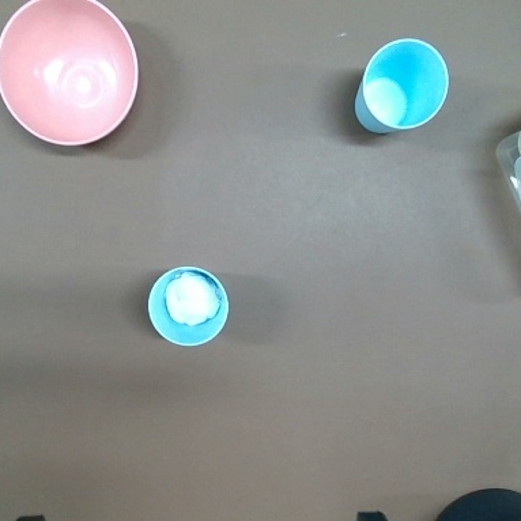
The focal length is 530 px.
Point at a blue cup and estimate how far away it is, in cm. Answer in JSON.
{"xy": [406, 78], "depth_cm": 52.2}
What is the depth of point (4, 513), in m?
0.631
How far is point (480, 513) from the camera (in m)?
0.585
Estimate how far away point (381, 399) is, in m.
0.603
